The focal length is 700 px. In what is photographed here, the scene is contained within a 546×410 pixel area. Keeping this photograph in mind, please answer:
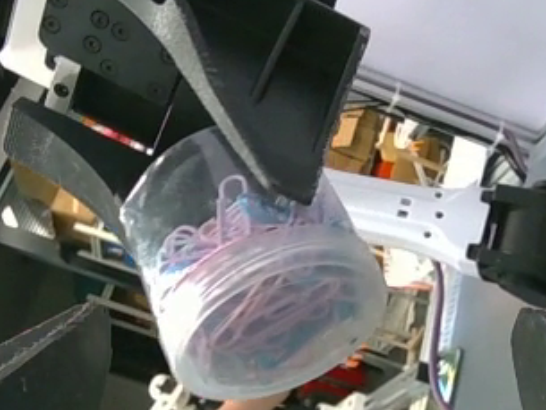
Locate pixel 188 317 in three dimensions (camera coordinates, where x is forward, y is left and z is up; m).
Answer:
(0.163, 0.019, -0.026)

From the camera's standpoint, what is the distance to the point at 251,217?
6.72 inches

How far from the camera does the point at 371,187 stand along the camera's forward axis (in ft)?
1.888

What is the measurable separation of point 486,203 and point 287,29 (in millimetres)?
366

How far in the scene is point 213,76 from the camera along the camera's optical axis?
190 mm

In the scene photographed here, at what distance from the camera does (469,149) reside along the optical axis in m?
1.126

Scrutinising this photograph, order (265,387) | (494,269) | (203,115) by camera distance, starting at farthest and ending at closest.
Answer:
1. (494,269)
2. (203,115)
3. (265,387)

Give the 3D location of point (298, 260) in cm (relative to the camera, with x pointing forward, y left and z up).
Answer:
(16.2, -0.6, -1.3)

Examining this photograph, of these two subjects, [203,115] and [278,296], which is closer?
[278,296]

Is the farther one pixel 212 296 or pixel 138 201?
pixel 138 201

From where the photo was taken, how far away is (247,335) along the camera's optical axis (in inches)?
6.70

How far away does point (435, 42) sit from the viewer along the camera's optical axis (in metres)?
0.823

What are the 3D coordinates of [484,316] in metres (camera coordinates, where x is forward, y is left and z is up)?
(0.897, -0.277, -0.145)

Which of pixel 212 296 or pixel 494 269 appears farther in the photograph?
pixel 494 269

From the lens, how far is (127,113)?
27.8 centimetres

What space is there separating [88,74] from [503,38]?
63.5 cm

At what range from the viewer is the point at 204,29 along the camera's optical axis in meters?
0.212

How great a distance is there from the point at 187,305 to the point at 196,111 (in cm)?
10.7

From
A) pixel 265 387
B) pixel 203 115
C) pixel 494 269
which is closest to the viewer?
pixel 265 387

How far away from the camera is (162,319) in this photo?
6.85 inches

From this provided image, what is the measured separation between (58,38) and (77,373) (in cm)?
15.3

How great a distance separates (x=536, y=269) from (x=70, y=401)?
0.449 metres

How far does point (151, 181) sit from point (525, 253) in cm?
39.3
